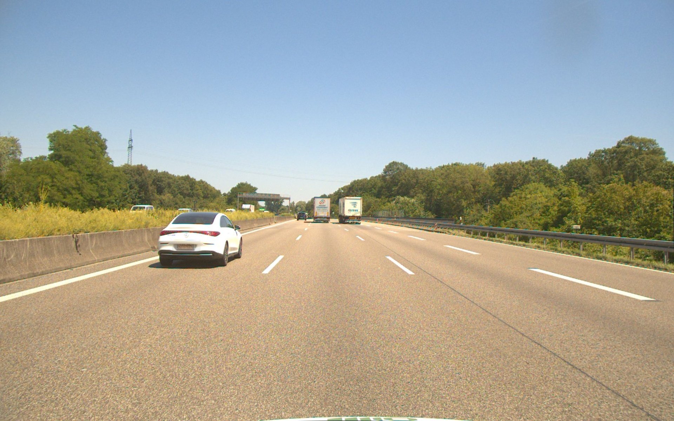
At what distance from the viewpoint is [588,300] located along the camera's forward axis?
10339 mm

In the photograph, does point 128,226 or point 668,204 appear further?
point 668,204

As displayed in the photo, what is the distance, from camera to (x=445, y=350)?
20.9 feet

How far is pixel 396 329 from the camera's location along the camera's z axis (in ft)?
24.7

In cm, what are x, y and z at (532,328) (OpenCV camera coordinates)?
(258, 157, 771)

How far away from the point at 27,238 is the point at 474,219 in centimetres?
4004

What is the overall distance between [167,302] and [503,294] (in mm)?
6174

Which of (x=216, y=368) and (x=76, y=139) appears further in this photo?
(x=76, y=139)

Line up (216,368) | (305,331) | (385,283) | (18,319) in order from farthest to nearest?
(385,283), (18,319), (305,331), (216,368)

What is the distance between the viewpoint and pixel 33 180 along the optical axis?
67042 mm

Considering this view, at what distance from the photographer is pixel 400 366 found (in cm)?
570

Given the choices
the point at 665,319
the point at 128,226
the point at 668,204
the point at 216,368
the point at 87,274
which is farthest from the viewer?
the point at 668,204

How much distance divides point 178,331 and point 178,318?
92 cm

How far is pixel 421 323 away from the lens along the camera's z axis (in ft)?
26.3

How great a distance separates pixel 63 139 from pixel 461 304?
7676cm

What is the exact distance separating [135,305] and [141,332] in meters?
2.17

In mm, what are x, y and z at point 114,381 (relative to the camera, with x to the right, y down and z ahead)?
(-2061, 1505, 5114)

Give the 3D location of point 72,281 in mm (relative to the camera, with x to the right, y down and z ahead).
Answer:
(-5852, 1537, 12283)

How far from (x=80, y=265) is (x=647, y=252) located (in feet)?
66.1

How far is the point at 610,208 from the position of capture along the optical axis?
93.5 feet

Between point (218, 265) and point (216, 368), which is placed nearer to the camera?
point (216, 368)

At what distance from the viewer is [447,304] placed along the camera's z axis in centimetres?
971

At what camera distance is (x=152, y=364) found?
566cm
